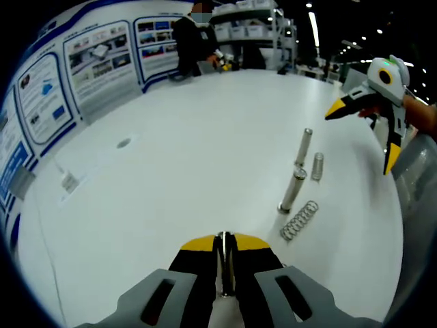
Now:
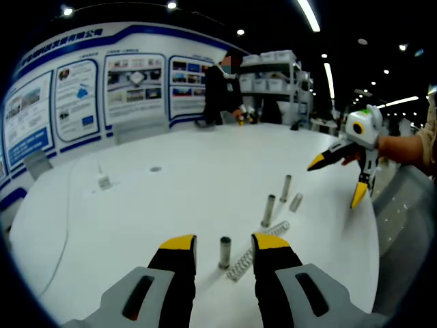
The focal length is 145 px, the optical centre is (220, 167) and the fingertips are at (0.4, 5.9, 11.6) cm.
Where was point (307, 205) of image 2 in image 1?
[330, 168]
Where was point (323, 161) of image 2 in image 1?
[342, 109]
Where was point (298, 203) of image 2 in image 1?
[321, 167]
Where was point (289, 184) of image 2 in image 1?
[309, 142]
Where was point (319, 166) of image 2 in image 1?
[339, 115]
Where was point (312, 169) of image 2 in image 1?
[331, 118]
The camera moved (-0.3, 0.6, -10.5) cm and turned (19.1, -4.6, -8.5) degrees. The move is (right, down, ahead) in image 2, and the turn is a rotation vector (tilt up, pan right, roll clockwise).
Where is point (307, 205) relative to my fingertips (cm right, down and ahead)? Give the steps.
In image 1: (330, 168)
Lens distortion: too large to triangulate
Depth by eye ≈ 25.8 cm
Right of the camera ≈ 18.3 cm
Down from the camera ≈ 7.9 cm
Offset = (right, down, depth) − fingertips = (18.3, 7.9, 25.8) − (0.4, 5.9, 11.6) = (17.9, 2.0, 14.2) cm
Between the fingers? no
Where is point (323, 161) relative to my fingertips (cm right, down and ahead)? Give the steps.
In image 1: (342, 109)
Lens distortion: too large to triangulate
Depth by eye ≈ 25.2 cm
Right of the camera ≈ 21.8 cm
Down from the camera ≈ -1.3 cm
Offset = (right, down, depth) − fingertips = (21.8, -1.3, 25.2) − (0.4, 5.9, 11.6) = (21.4, -7.2, 13.6) cm
Between the fingers? no
